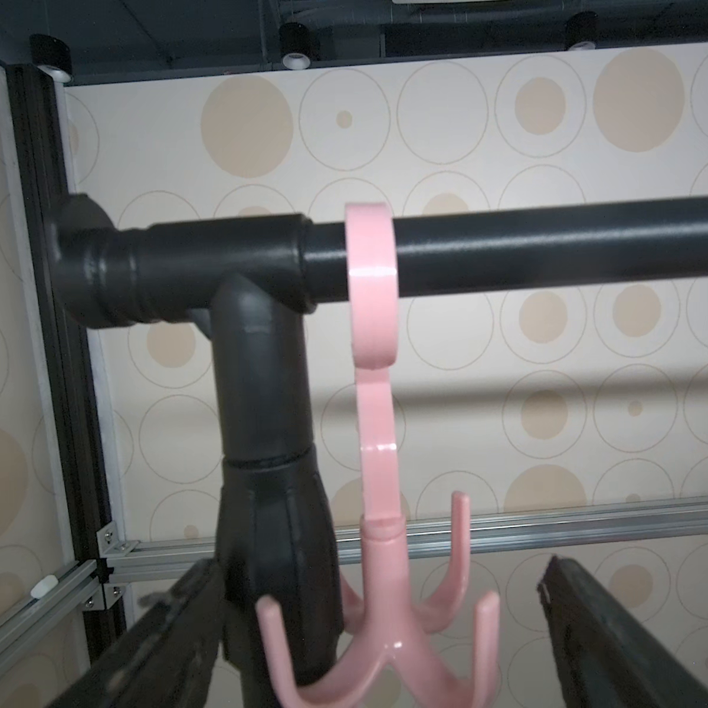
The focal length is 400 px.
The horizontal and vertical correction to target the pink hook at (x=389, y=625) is one millimetre to the right and twelve millimetres down.
